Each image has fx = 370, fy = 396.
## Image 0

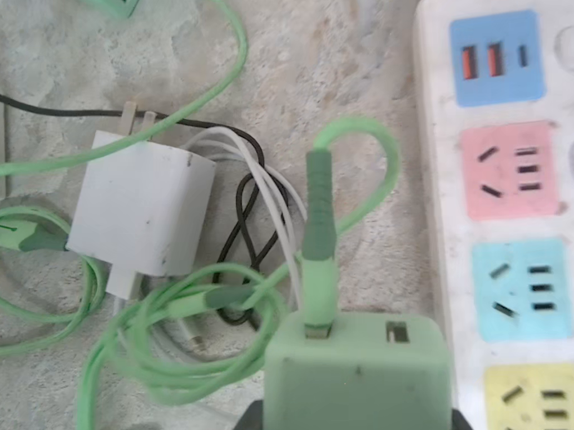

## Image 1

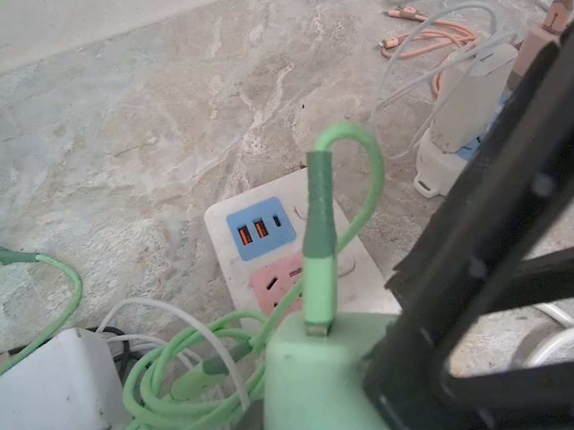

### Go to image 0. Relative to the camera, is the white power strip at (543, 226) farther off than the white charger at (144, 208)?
No

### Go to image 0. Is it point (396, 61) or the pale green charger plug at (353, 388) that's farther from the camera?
Point (396, 61)

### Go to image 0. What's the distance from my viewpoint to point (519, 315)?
Around 12.7 centimetres

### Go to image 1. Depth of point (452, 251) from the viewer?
Around 5.7 centimetres

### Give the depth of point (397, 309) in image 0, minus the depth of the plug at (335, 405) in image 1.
9.0 centimetres

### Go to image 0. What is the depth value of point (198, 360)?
Around 19.2 centimetres

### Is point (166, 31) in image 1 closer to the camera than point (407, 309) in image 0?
No

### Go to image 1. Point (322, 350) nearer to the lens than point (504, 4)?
Yes

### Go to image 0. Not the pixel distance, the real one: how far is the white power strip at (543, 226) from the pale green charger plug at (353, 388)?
Around 10.1 centimetres

